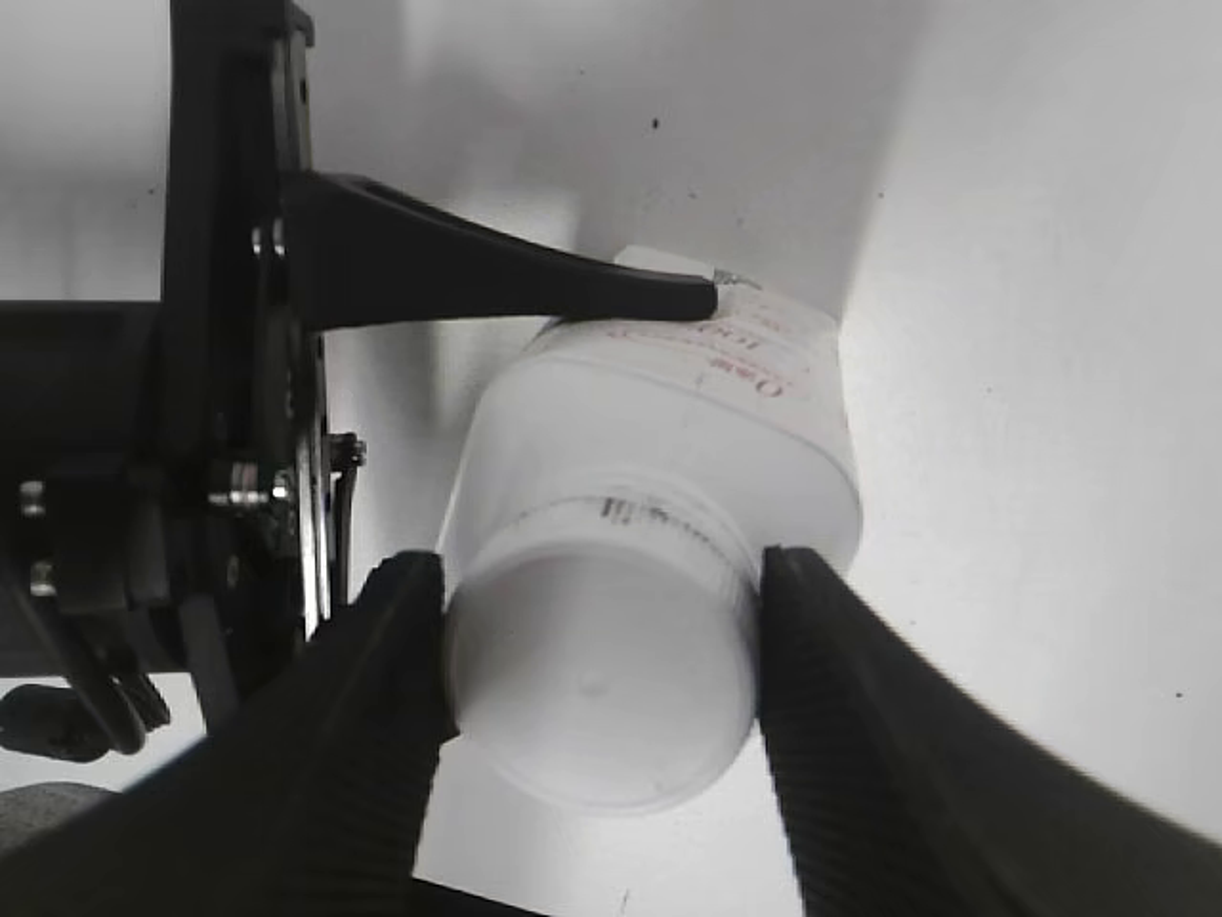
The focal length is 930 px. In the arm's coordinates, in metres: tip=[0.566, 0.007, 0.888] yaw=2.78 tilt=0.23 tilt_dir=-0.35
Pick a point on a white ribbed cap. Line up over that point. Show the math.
White ribbed cap: at (600, 648)
Spot straight below the gripper: (606, 620)
Error right in the image ≈ 0.003 m
Error up in the image ≈ 0.010 m (measured in the arm's xy plane; from this camera angle, the point appears below the landing spot)
Image right, in the arm's axes = (cos(yaw), sin(yaw)) = (cos(2.78), sin(2.78)) = (-0.935, 0.354)
Image up, in the arm's axes = (-sin(yaw), cos(yaw)) = (-0.354, -0.935)
Move = error right × image right + error up × image up = 0.003 × (-0.935, 0.354) + 0.010 × (-0.354, -0.935) = (-0.006, -0.008) m
Goal = tip + move = (0.566, 0.007) + (-0.006, -0.008) = (0.560, -0.001) m
Length of the move = √((-0.006)² + (-0.008)²) = 0.010 m
Lined up before the move (within 0.02 m)? 0.010 < 0.02, so yes
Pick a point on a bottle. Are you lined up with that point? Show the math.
Bottle: at (642, 453)
Spot straight below the gripper: (606, 620)
Error right in the image ≈ 0.004 m
Error up in the image ≈ 0.022 m
Image right, in the arm's axes = (cos(yaw), sin(yaw)) = (cos(2.78), sin(2.78)) = (-0.935, 0.354)
Image up, in the arm's axes = (-sin(yaw), cos(yaw)) = (-0.354, -0.935)
Move = error right × image right + error up × image up = 0.004 × (-0.935, 0.354) + 0.022 × (-0.354, -0.935) = (-0.012, -0.019) m
Goal = tip + move = (0.566, 0.007) + (-0.012, -0.019) = (0.554, -0.012) m
Length of the move = √((-0.012)² + (-0.019)²) = 0.022 m
Lined up (within 0.02 m)? 0.022 ≥ 0.02, so no
